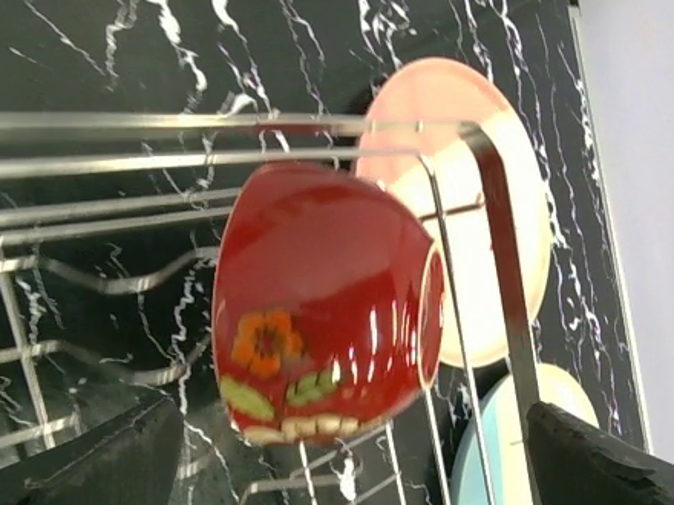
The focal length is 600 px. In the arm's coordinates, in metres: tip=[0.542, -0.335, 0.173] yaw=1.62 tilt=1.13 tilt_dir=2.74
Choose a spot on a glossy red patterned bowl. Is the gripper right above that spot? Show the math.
Glossy red patterned bowl: at (328, 274)
Going straight down, the gripper lands at: (262, 405)
Error right in the image ≈ 0.013 m
Error up in the image ≈ 0.039 m
Image right, in the arm's axes = (cos(yaw), sin(yaw)) = (cos(1.62), sin(1.62)) = (-0.049, 0.999)
Image up, in the arm's axes = (-sin(yaw), cos(yaw)) = (-0.999, -0.049)
Move = error right × image right + error up × image up = 0.013 × (-0.049, 0.999) + 0.039 × (-0.999, -0.049) = (-0.040, 0.011) m
Target = tip + move = (0.542, -0.335) + (-0.040, 0.011) = (0.502, -0.324) m
Length of the move = √((-0.040)² + 0.011²) = 0.041 m
Lined up (within 0.02 m)? 0.041 ≥ 0.02, so no
